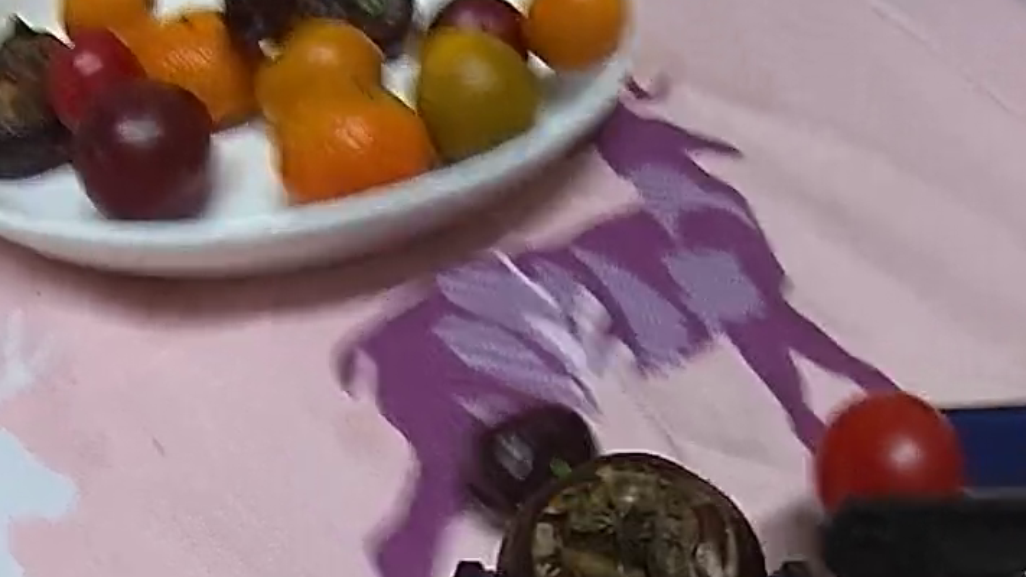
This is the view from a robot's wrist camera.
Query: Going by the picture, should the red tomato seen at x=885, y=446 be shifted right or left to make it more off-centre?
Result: right
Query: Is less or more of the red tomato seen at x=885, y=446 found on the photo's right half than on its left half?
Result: more
